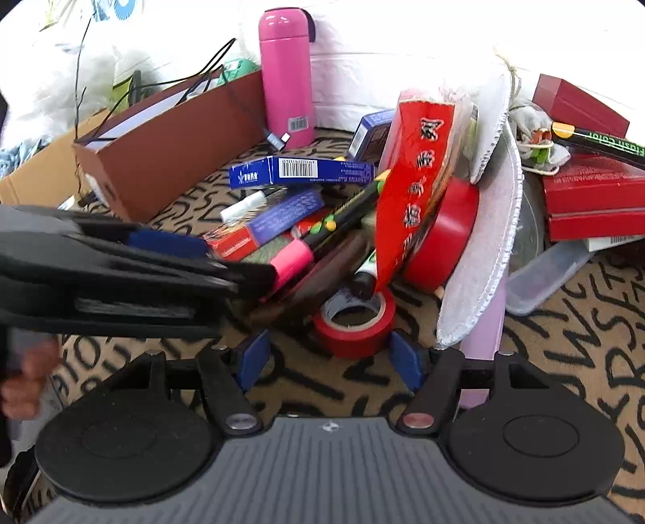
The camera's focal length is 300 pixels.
**Quick one: depth of the blue carton at pixel (300, 171)? Roughly is fine.**
Approximately 219 mm

**Point (549, 272) — depth? Roughly is fine.**
Approximately 171 mm

**Is it more than 700 mm from the camera to point (321, 129)?**
No

**Which one's nearer, point (310, 241) or point (462, 164)?**
Point (462, 164)

**depth from camera for point (452, 440)
Roughly is fine.**
Approximately 48 mm

